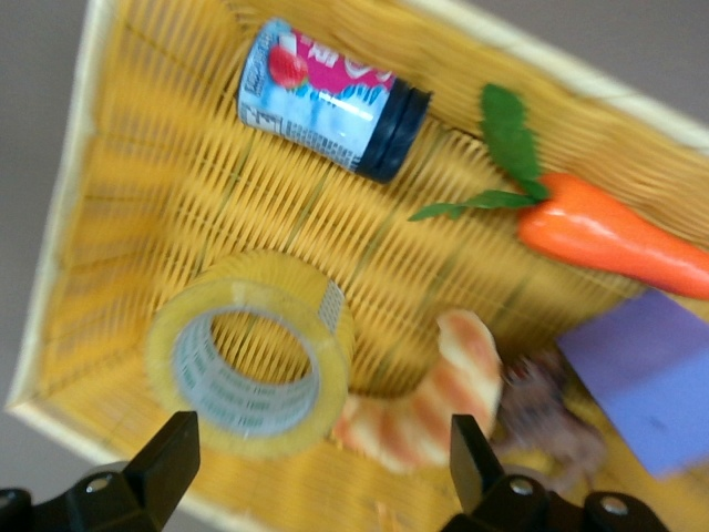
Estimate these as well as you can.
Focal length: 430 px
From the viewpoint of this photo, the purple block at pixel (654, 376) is eight inches away.
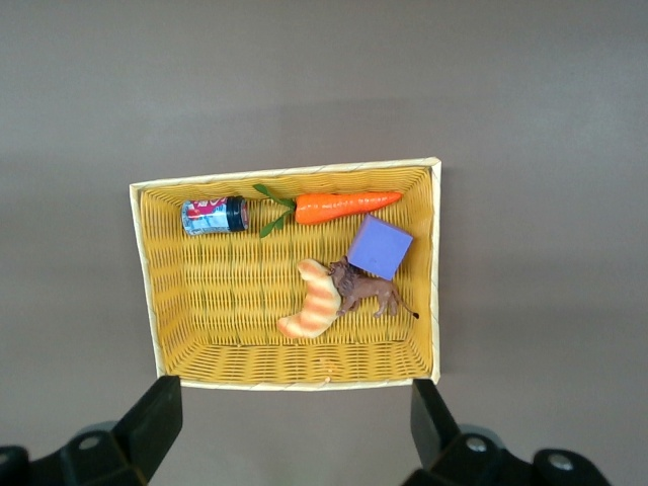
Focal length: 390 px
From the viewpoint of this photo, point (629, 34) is nineteen inches away.
